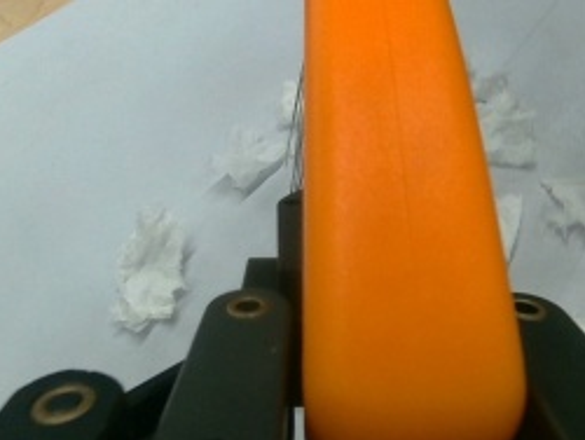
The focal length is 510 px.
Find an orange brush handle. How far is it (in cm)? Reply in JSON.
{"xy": [415, 389], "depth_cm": 6.3}
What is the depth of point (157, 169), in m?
0.277
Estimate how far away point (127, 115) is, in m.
0.302
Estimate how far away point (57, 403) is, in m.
0.066
